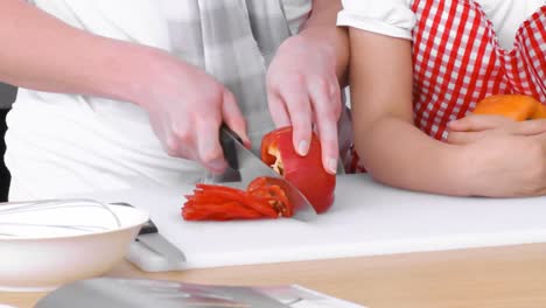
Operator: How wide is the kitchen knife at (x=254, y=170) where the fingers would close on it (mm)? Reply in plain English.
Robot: The width of the kitchen knife at (x=254, y=170) is 38 mm.
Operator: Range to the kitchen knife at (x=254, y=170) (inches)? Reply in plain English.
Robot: The kitchen knife at (x=254, y=170) has a depth from the camera of 73.8 in.
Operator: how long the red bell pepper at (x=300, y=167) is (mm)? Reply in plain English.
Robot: Based on the photo, the length of the red bell pepper at (x=300, y=167) is estimated at 114 mm.
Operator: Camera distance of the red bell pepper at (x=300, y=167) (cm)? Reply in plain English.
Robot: The estimated depth of the red bell pepper at (x=300, y=167) from the camera is 184.6 cm.
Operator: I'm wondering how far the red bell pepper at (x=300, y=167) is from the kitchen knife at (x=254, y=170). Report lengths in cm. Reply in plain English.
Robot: Straight-line distance, the kitchen knife at (x=254, y=170) to the red bell pepper at (x=300, y=167): 6.3 cm.
